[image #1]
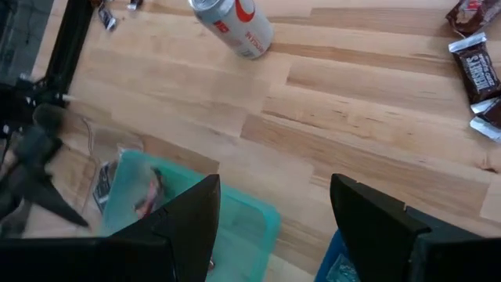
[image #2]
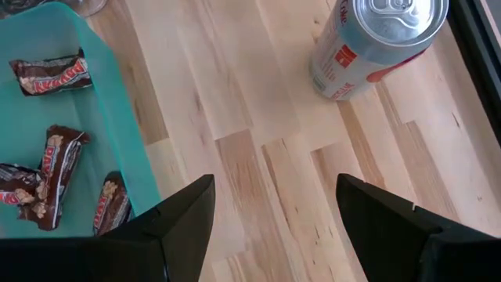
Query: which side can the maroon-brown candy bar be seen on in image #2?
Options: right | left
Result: left
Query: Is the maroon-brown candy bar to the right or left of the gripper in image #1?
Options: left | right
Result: right
